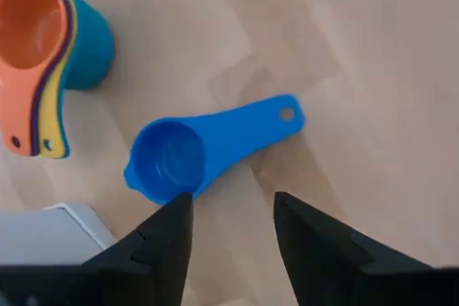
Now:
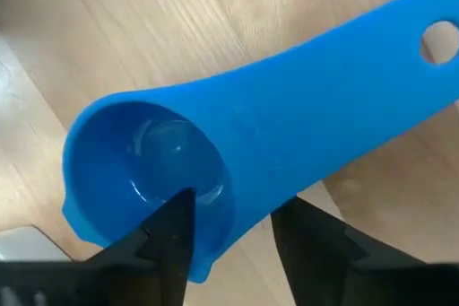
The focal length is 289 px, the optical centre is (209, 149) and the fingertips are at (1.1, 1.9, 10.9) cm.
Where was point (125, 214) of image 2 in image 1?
[156, 182]
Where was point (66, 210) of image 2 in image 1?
[127, 170]
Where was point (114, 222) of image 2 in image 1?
[150, 184]
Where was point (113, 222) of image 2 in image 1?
[149, 184]
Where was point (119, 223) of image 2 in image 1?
[152, 185]
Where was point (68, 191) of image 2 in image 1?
[131, 160]
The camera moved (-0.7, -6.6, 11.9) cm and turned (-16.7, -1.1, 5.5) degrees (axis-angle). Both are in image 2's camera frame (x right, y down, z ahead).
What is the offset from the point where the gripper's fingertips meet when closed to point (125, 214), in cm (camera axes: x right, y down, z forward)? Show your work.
In image 1: (156, 182)
Lens distortion: small
Without the rotation = (156, 182) rotated by (16.7, 1.1, -5.5) degrees = (161, 102)
Parallax in y = 102 - 214 = -112 px
Pixels from centre = 102 - 149 = -47 px
Depth = (focal length * move down - pixels from centre * move ahead) / parallax = (289 * (-6.6) - (-47) * 11.9) / (-112) = (-1907.4 - (-559.3)) / (-112) = -1348.1 / (-112) = 12.0 cm
Right of the camera = (x - centre x) * depth / focal length = (125 - 209) * 12.0 / 289 = -3.5 cm
Down from the camera = (y - centre y) * depth / focal length = (214 - 149) * 12.0 / 289 = 2.7 cm
From the fingertips = (right, down, depth) - fingertips = (-3.5, 2.7, 12.0) - (1.1, 1.9, 10.9) = (-4.6, 0.8, 1.1) cm
Is that point where the fingertips would close? maybe
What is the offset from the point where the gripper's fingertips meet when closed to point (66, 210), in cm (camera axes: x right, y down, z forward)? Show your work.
In image 1: (127, 170)
Lens distortion: small
Without the rotation = (127, 170) rotated by (16.7, 1.1, -5.5) degrees = (130, 93)
Parallax in y = 93 - 210 = -117 px
Pixels from centre = 93 - 149 = -56 px
Depth = (focal length * move down - pixels from centre * move ahead) / parallax = (289 * (-6.6) - (-56) * 11.9) / (-117) = (-1907.4 - (-666.4)) / (-117) = -1241 / (-117) = 10.6 cm
Right of the camera = (x - centre x) * depth / focal length = (66 - 209) * 10.6 / 289 = -5.2 cm
Down from the camera = (y - centre y) * depth / focal length = (210 - 149) * 10.6 / 289 = 2.2 cm
From the fingertips = (right, down, depth) - fingertips = (-5.2, 2.2, 10.6) - (1.1, 1.9, 10.9) = (-6.3, 0.3, -0.3) cm
Is that point where the fingertips would close? no
